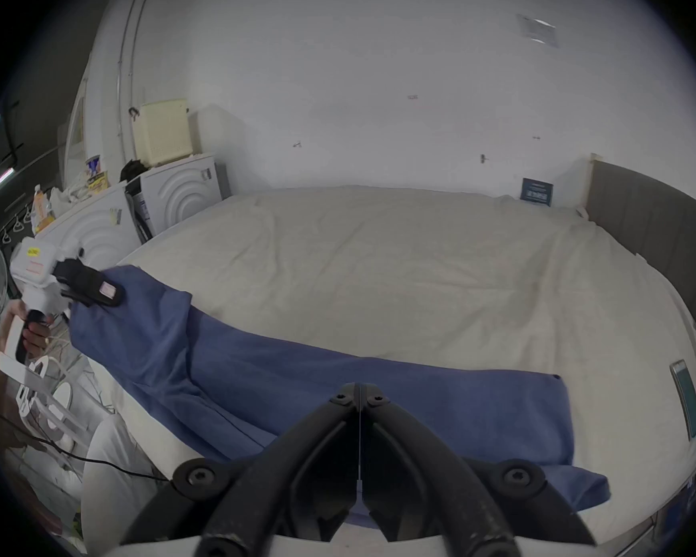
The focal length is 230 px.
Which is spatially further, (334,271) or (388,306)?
(334,271)

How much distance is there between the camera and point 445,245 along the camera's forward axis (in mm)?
447

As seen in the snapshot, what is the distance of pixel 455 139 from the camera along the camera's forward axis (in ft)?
2.816

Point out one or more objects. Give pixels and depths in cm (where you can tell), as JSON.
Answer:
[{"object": "cloth", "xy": [306, 377], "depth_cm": 21.3}, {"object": "dark headboard", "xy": [647, 219]}, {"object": "phone", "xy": [687, 398]}]

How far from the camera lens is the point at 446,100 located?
0.772 meters

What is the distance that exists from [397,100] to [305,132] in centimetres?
52.4

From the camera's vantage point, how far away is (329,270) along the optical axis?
404 mm

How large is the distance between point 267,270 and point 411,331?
0.295 m

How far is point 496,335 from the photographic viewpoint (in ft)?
0.787

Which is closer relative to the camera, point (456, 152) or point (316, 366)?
point (316, 366)

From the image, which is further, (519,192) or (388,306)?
(519,192)

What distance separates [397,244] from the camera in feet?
1.520

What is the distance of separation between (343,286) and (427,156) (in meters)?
0.928

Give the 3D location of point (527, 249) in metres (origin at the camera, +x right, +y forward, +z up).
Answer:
(0.403, 0.406, 0.069)

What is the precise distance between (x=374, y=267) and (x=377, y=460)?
0.344m

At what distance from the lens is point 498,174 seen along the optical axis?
0.861 m

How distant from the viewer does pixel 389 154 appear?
101.3 centimetres

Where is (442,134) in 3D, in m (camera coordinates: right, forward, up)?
(0.436, 0.870, 0.679)
